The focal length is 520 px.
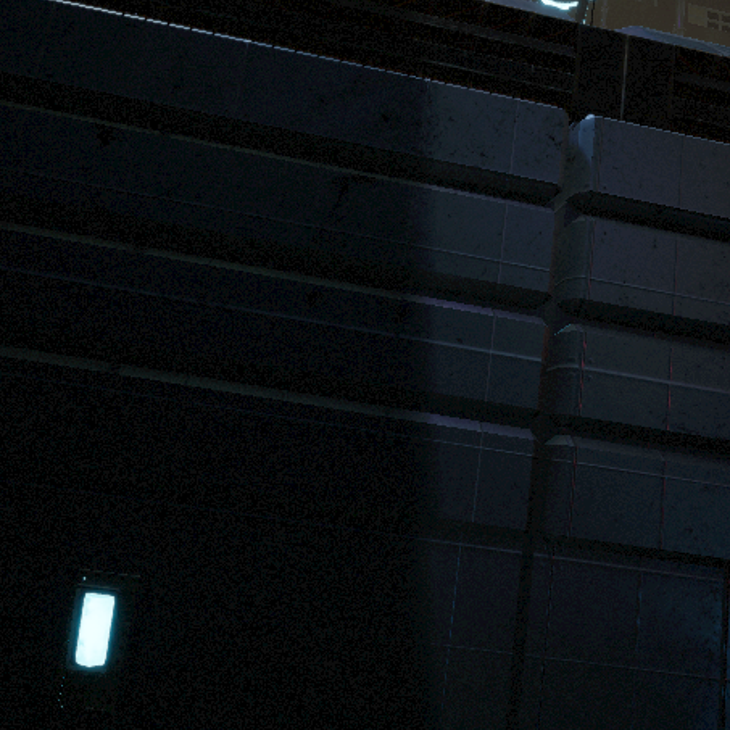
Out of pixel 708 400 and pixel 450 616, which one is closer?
pixel 450 616

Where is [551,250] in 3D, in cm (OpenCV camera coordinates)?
(151, -93, 430)

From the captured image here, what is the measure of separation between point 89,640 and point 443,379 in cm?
311

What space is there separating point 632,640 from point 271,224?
14.1 feet

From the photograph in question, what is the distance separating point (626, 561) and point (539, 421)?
1.29 metres

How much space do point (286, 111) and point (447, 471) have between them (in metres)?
3.09

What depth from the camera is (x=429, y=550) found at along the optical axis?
3938 mm

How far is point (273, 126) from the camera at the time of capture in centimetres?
415

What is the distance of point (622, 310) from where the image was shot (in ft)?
14.2

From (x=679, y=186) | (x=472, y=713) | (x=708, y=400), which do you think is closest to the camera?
(x=472, y=713)

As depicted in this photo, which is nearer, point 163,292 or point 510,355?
point 163,292

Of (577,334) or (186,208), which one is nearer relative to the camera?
(186,208)

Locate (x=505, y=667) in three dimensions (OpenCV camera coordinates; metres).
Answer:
(1.06, 2.31, 3.86)

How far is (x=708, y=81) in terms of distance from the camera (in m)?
5.53

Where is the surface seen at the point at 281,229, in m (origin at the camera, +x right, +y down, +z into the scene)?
(-0.65, -1.04, 4.01)

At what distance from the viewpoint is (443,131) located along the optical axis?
435cm

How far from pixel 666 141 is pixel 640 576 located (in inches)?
144

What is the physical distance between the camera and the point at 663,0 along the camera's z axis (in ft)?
63.2

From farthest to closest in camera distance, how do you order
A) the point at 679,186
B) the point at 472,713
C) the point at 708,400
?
the point at 679,186, the point at 708,400, the point at 472,713

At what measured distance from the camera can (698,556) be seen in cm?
402

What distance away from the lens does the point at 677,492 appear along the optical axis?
4.08 meters

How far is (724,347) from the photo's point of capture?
15.1 ft

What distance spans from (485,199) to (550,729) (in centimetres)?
415
